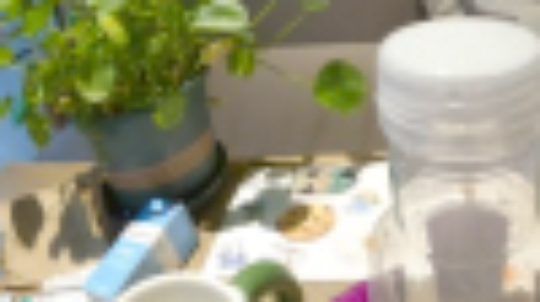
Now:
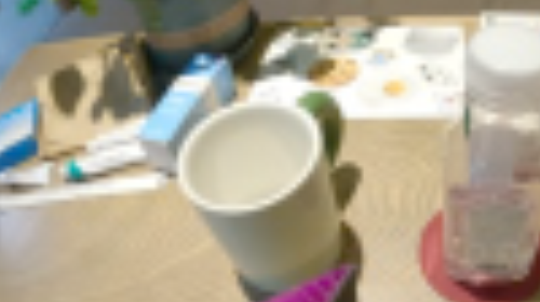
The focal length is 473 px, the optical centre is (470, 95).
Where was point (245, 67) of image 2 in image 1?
[210, 213]
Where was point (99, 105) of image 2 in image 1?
[57, 242]
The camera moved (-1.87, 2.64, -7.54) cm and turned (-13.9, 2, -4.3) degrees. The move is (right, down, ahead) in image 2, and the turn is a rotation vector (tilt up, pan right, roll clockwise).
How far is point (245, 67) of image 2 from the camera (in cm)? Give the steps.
In image 1: (210, 213)
Lens distortion: too large to triangulate
Depth by eye ~ 45.0 cm
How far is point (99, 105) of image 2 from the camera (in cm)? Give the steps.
In image 1: (57, 242)
Lens distortion: too large to triangulate
Depth by eye ~ 36.5 cm
